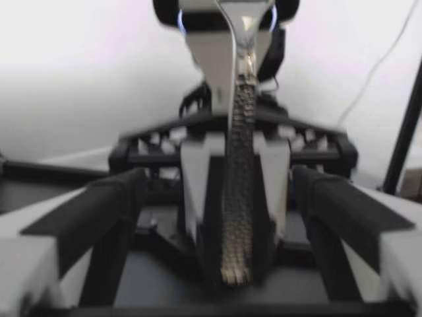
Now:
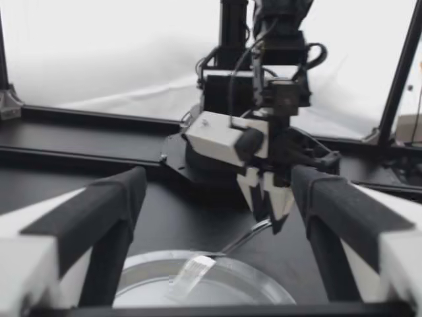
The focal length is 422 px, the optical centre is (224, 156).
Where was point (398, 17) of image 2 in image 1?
[400, 69]
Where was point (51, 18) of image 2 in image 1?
[39, 69]
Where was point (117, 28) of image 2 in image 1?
[108, 78]
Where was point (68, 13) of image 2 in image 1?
[57, 64]
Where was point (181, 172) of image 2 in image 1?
[172, 242]
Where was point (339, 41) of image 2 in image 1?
[339, 93]
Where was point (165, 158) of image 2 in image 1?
[155, 226]
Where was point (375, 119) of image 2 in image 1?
[378, 172]
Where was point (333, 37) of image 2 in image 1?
[333, 88]
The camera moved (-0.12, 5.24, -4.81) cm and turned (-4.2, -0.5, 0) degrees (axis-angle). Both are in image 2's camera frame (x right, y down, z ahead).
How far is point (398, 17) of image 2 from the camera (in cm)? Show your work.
In image 1: (400, 69)
Lens distortion: small
Without the rotation = (400, 69) rotated by (4.2, 0.5, 0) degrees = (408, 36)
Parallax in y = 36 - 17 = 19 px
Pixels from centre = 36 - 156 = -120 px
Depth = (focal length * move down - pixels from centre * move ahead) / parallax = (422 * 5.24 - (-120) * (-4.81)) / 19 = (2211.28 - 577.2) / 19 = 1634.08 / 19 = 86.0 cm
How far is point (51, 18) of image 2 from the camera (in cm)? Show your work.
In image 1: (39, 69)
Lens distortion: small
Without the rotation = (39, 69) rotated by (4.2, 0.5, 0) degrees = (40, 37)
Parallax in y = 37 - 18 = 19 px
Pixels from centre = 37 - 156 = -119 px
Depth = (focal length * move down - pixels from centre * move ahead) / parallax = (422 * 5.24 - (-119) * (-4.81)) / 19 = (2211.28 - 572.39) / 19 = 1638.89 / 19 = 86.3 cm
